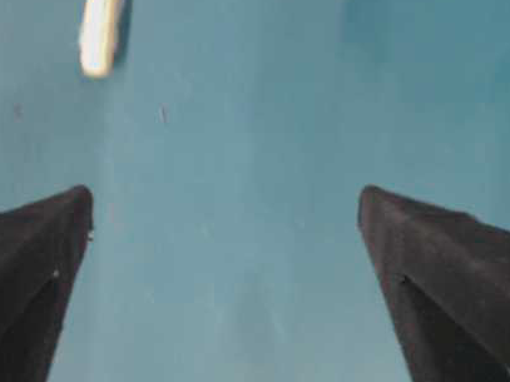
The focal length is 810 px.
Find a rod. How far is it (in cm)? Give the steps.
Position in the image: (100, 24)
Edges: (81, 22), (120, 28)
Size in the image = sqrt((120 - 81)**2 + (28 - 22)**2) = 39 px
Actual size ~ 1.1 cm
Distance = focal length * actual size / size in the image = 810 * 1.1 / 39 = 22.8 cm
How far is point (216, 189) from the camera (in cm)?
22.8
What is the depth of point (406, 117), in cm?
22.4
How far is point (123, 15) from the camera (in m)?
0.22
